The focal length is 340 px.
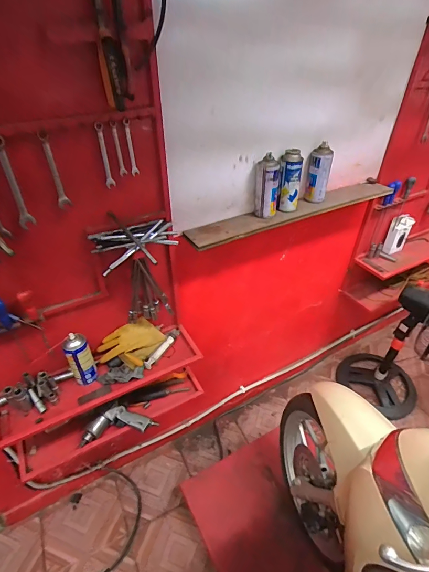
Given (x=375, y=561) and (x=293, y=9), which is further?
(x=293, y=9)

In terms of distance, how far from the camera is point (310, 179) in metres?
1.06

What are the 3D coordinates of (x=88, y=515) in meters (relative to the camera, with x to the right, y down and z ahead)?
(-0.499, 0.909, 1.335)

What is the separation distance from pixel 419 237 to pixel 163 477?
1.57 m

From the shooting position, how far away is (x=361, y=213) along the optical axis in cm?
131.6

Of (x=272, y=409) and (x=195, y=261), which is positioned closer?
(x=195, y=261)

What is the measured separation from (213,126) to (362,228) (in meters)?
0.83

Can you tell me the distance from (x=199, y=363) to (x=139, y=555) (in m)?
0.72

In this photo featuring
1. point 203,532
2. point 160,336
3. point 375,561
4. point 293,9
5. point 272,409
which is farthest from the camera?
point 272,409

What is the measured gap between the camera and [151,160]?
2.654 ft

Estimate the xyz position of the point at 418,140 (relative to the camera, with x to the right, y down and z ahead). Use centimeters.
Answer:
(74.5, -53.2, 123.0)

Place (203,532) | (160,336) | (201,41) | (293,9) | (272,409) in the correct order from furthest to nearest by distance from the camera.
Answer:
(272,409), (203,532), (160,336), (293,9), (201,41)

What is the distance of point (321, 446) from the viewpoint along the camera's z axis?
1089 millimetres

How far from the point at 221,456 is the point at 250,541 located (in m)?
0.32

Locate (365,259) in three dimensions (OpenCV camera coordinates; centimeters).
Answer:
(65.0, -11.4, 144.9)

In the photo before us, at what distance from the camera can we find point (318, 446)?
1101 millimetres

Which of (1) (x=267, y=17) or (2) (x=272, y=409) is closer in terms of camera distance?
(1) (x=267, y=17)

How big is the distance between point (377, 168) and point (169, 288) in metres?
0.88

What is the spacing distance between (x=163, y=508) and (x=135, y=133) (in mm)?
1382

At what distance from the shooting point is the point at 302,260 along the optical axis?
4.306 feet

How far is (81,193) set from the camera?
2.484 feet

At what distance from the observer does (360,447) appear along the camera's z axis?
79.2 cm

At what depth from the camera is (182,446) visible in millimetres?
1531
